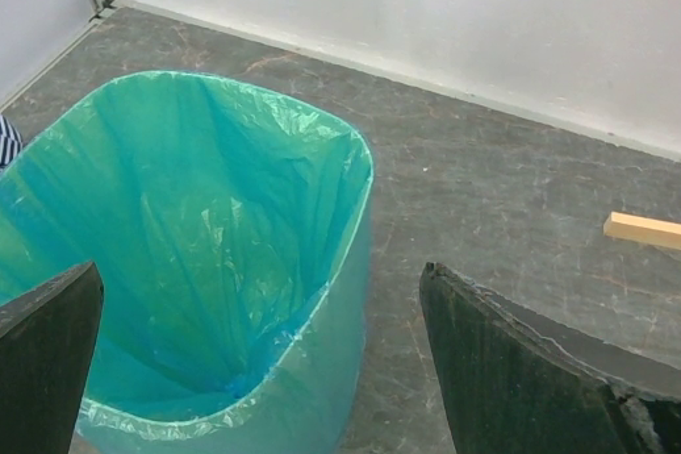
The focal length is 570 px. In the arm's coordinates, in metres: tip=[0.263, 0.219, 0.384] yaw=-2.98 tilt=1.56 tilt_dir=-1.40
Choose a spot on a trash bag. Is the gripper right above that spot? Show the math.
Trash bag: pixel (192, 182)
Where the gripper would land: below the image
Gap right in the image ≈ -0.082 m
Gap up in the image ≈ 0.218 m
Image right, in the arm's axes = (cos(yaw), sin(yaw)) = (cos(-2.98), sin(-2.98)) = (-0.987, -0.161)
Image up, in the arm's axes = (-sin(yaw), cos(yaw)) = (0.161, -0.987)
Move = gap right × image right + gap up × image up = -0.082 × (-0.987, -0.161) + 0.218 × (0.161, -0.987) = (0.116, -0.202) m
Goal = tip + move = (0.263, 0.219) + (0.116, -0.202) = (0.379, 0.017) m
Distance to move = √(0.116² + (-0.202)²) = 0.233 m
Lined up (within 0.02 m)? 0.233 ≥ 0.02, so no
